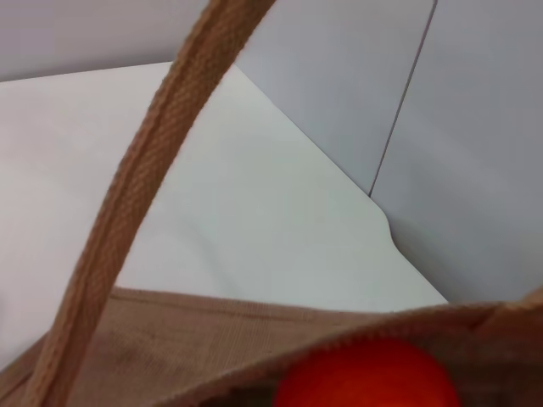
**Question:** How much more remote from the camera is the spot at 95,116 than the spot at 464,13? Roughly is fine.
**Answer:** 18 centimeters

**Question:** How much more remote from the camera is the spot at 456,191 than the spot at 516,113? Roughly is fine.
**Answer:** 7 centimeters

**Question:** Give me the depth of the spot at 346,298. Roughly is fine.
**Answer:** 45 centimeters

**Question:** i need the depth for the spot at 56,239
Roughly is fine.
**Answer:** 44 centimeters

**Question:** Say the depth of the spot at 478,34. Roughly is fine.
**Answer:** 41 centimeters

